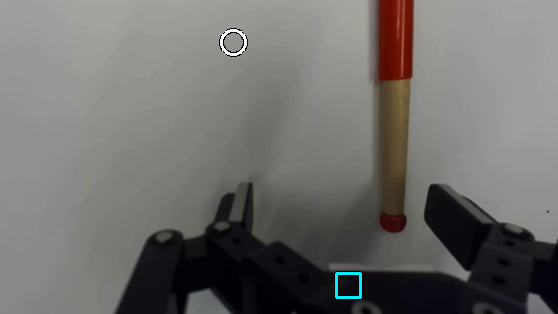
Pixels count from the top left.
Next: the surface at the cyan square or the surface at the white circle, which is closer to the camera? the surface at the cyan square
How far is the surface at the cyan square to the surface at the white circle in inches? 5 inches
